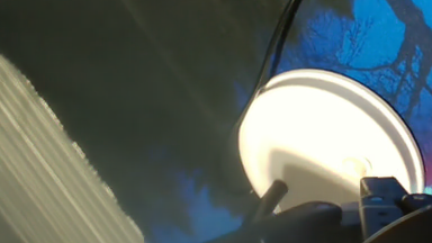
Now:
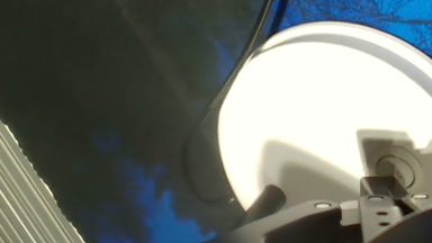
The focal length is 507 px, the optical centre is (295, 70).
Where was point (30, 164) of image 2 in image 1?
[94, 173]
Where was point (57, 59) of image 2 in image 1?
[117, 93]
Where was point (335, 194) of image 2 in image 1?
[322, 187]
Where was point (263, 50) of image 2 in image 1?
[266, 88]
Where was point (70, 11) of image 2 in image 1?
[126, 61]
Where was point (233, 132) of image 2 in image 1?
[249, 144]
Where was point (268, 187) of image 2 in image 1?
[275, 181]
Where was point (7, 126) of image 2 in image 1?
[75, 143]
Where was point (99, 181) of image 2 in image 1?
[151, 182]
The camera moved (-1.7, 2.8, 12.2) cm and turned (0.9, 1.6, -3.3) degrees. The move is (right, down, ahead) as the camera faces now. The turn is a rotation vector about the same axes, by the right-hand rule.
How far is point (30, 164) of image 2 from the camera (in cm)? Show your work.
Same point in image 1: (94, 173)
Lens distortion: small
Corrected for the turn = (94, 173) rotated by (-0.9, -1.6, 3.3) degrees = (71, 170)
Shift in x = 71 - 30 = 41 px
Pixels from centre = 71 - 295 = -224 px
Depth = (focal length * move right - pixels from centre * move ahead) / shift = (507 * (-1.7) - (-224) * 12.2) / 41 = (-861.9 - (-2732.8)) / 41 = 1870.9 / 41 = 45.6 cm
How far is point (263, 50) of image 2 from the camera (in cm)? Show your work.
Same point in image 1: (266, 88)
Lens distortion: small
Corrected for the turn = (266, 88) rotated by (-0.9, -1.6, 3.3) degrees = (251, 94)
Shift in y = 94 - 50 = 44 px
Pixels from centre = 94 - 70 = 24 px
Depth = (focal length * move down - pixels from centre * move ahead) / shift = (507 * 2.8 - 24 * 12.2) / 44 = (1419.6 - 292.8) / 44 = 1126.8 / 44 = 25.6 cm
